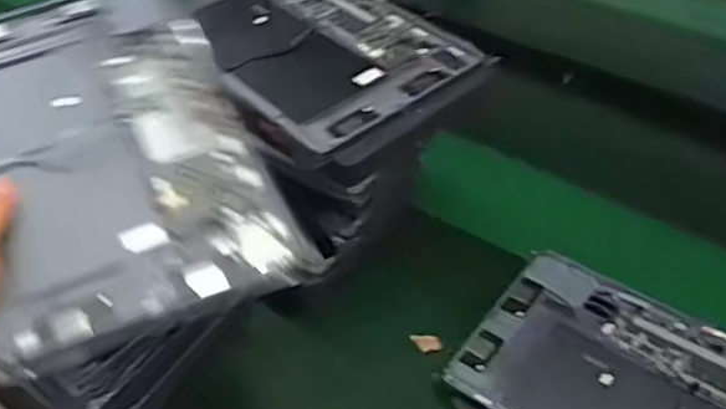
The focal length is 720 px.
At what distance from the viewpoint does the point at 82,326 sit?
0.335m

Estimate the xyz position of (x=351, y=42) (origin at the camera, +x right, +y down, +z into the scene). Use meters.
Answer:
(-0.015, -0.129, 0.597)

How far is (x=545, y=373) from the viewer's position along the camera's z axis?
55.5cm

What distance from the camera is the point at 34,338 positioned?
32.7 cm

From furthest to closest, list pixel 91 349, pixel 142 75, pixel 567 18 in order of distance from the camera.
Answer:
pixel 567 18
pixel 142 75
pixel 91 349

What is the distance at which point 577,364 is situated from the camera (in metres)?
0.567

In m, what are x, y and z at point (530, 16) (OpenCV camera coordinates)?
(0.228, -0.272, 1.154)

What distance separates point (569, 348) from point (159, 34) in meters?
0.373

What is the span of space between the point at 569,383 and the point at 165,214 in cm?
32.8

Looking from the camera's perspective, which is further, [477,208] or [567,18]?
[567,18]

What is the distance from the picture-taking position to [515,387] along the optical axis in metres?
0.544

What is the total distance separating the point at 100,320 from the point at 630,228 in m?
0.518

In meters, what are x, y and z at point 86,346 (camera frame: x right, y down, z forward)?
(-0.137, 0.070, 0.334)

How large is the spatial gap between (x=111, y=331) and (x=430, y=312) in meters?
0.314

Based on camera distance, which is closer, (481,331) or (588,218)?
(481,331)

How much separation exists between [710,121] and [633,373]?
16.49 inches

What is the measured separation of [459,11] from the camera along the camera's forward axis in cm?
125.0

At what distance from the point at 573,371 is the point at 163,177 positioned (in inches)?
13.24

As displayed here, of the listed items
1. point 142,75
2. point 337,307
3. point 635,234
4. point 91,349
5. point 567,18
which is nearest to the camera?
point 91,349

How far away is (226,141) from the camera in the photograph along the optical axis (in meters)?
0.418

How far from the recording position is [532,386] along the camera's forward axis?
0.547 metres

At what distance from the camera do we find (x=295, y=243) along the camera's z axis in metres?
0.383

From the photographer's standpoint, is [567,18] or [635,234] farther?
[567,18]
